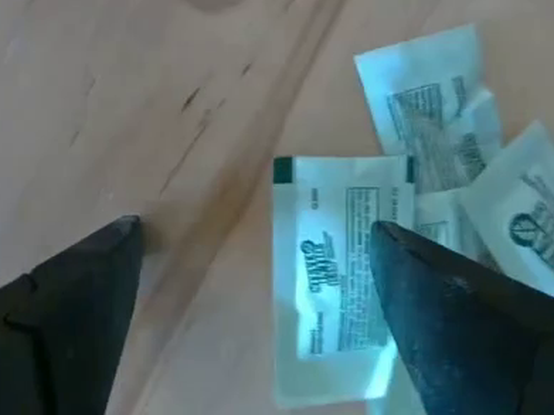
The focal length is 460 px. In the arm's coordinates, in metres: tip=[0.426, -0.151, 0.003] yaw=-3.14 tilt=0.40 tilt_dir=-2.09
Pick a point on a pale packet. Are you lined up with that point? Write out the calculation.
Pale packet: pixel (530, 211)
Where the gripper would land: (261, 244)
Error right in the picture ≈ 0.072 m
Error up in the picture ≈ 0.007 m
Picture right, in the arm's axes = (cos(yaw), sin(yaw)) = (cos(-3.14), sin(-3.14)) = (-1.000, -0.002)
Picture up, in the arm's axes = (-sin(yaw), cos(yaw)) = (0.002, -1.000)
Move = error right × picture right + error up × picture up = 0.072 × (-1.000, -0.002) + 0.007 × (0.002, -1.000) = (-0.072, -0.007) m
Target = tip + move = (0.426, -0.151) + (-0.072, -0.007) = (0.354, -0.158) m
Distance to move = √((-0.072)² + (-0.007)²) = 0.072 m
Lined up (within 0.02 m)? 0.072 ≥ 0.02, so no
